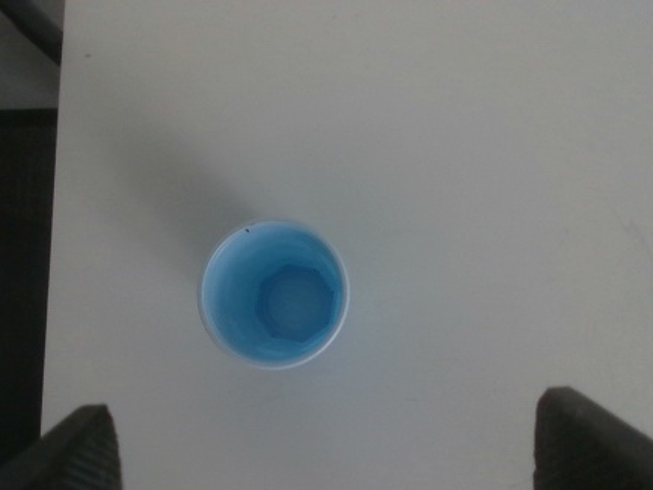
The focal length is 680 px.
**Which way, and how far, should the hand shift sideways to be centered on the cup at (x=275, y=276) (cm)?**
2.4 cm to the left

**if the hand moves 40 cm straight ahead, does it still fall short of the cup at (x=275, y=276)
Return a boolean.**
false

